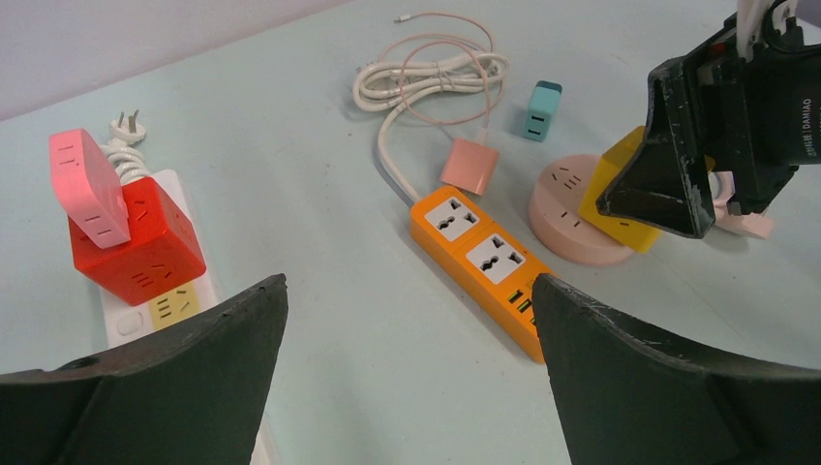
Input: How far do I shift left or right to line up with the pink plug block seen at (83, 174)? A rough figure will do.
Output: Left by 18 centimeters.
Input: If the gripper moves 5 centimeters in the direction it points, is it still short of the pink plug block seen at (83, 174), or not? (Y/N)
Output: Y.
